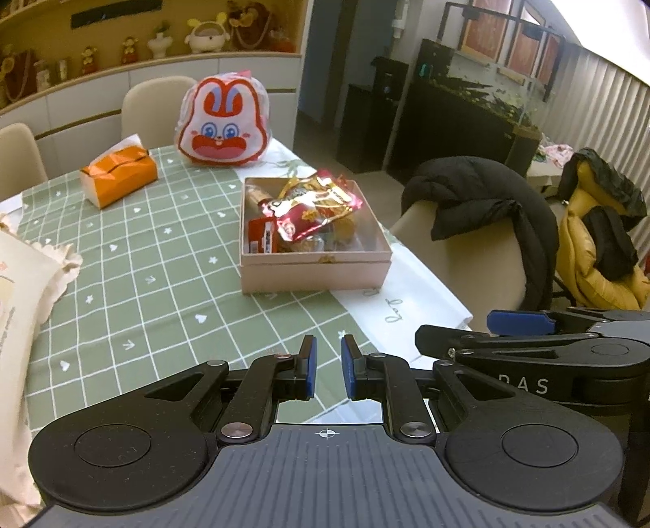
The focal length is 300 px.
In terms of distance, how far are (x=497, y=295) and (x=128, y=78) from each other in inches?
62.22

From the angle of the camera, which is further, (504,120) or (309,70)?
(309,70)

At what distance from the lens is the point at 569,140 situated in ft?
9.538

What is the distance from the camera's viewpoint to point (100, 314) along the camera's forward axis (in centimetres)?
31.9

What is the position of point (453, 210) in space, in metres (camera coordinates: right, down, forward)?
(0.314, -0.140, 0.693)

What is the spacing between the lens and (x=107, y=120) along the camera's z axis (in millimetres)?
973

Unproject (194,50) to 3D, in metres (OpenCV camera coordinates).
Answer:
(-0.652, -1.084, 1.122)

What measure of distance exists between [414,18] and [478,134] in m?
1.086

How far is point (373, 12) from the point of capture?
2098 millimetres

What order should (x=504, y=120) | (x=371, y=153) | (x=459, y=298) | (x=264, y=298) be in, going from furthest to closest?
(x=371, y=153), (x=504, y=120), (x=459, y=298), (x=264, y=298)

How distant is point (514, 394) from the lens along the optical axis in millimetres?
68

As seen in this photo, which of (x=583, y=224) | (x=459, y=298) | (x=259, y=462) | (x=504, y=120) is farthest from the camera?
(x=504, y=120)

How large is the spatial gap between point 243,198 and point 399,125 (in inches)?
90.21

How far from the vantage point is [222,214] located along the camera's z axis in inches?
19.98

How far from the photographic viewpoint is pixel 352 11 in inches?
89.45

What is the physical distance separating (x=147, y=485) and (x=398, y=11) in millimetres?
2733

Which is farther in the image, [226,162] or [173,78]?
[173,78]

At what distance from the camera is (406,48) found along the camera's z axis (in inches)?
74.20

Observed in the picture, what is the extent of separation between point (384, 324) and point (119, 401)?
1.175 feet

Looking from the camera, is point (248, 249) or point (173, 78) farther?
point (173, 78)

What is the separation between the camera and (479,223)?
64.5 centimetres

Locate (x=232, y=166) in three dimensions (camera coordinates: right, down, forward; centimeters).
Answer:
(-21.1, -23.0, 63.9)

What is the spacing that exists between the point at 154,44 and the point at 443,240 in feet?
5.183
